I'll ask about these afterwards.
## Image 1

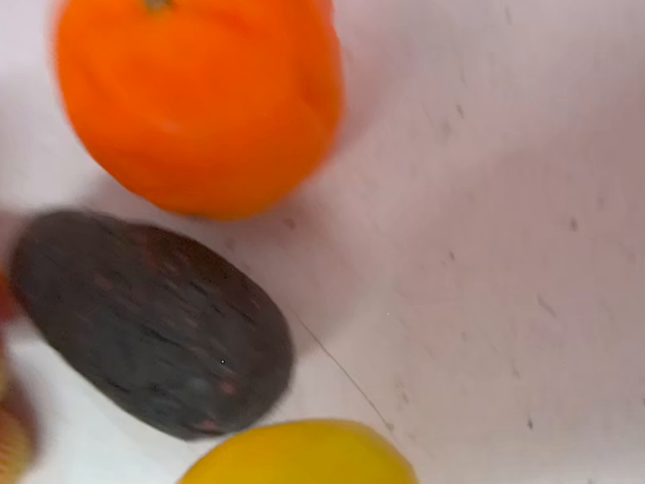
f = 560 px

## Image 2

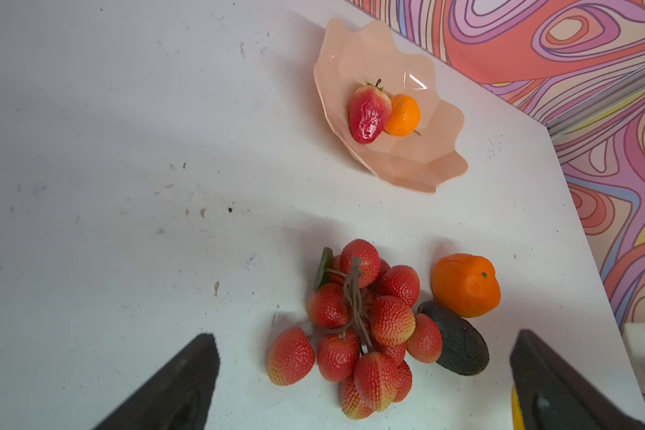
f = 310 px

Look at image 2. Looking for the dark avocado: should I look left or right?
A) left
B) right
B) right
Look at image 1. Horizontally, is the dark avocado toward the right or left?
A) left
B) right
A) left
